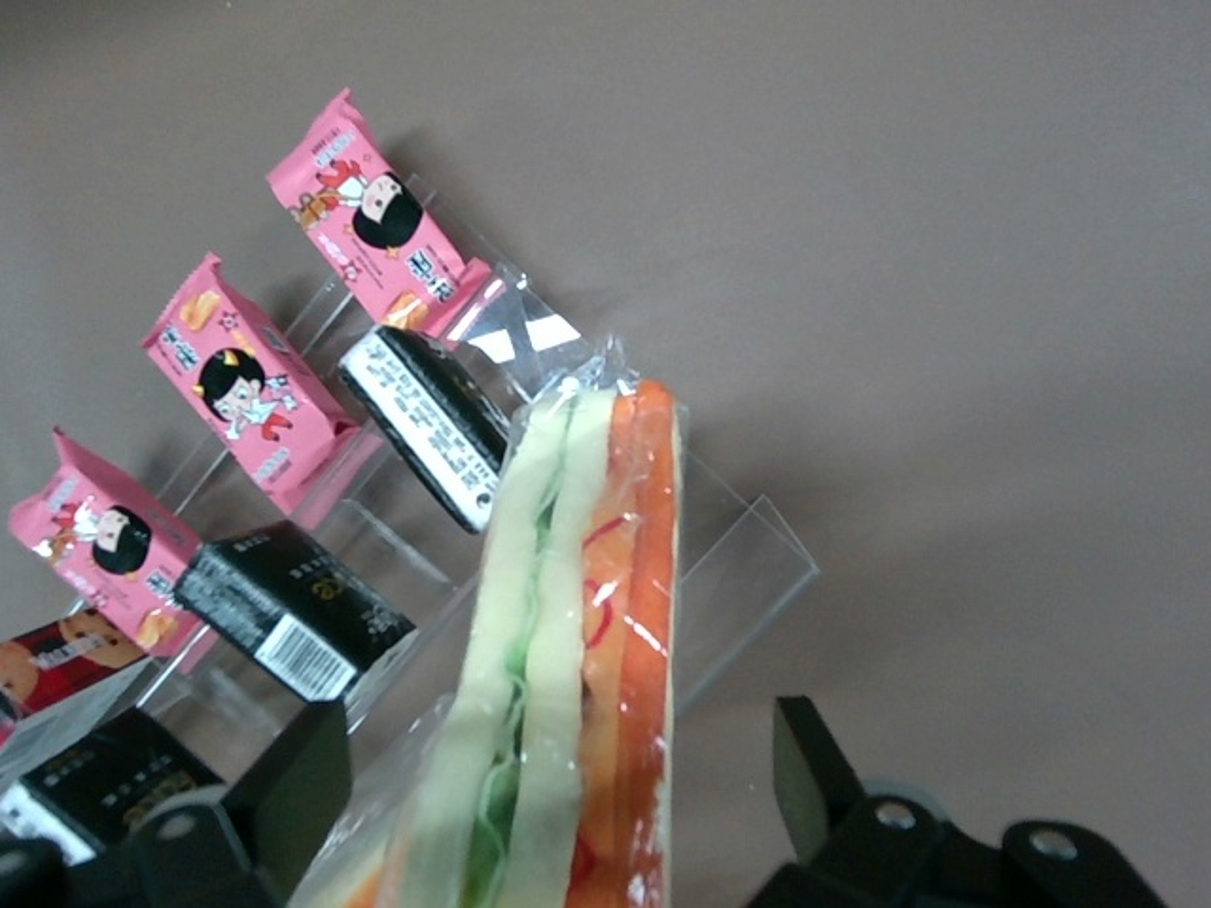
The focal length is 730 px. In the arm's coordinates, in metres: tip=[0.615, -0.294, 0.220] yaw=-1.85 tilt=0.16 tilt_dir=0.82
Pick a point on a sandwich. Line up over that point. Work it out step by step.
Sandwich: pixel (568, 627)
Where the gripper would land: (571, 699)
Error right in the picture ≈ -0.003 m
Error up in the picture ≈ 0.013 m
Picture right, in the arm's axes = (cos(yaw), sin(yaw)) = (cos(-1.85), sin(-1.85)) = (-0.276, -0.961)
Picture up, in the arm's axes = (-sin(yaw), cos(yaw)) = (0.961, -0.276)
Move = error right × picture right + error up × picture up = -0.003 × (-0.276, -0.961) + 0.013 × (0.961, -0.276) = (0.013, -0.001) m
Goal = tip + move = (0.615, -0.294) + (0.013, -0.001) = (0.628, -0.295) m
Length of the move = √(0.013² + (-0.001)²) = 0.013 m
Lined up already (within 0.02 m)? 0.013 < 0.02, so yes
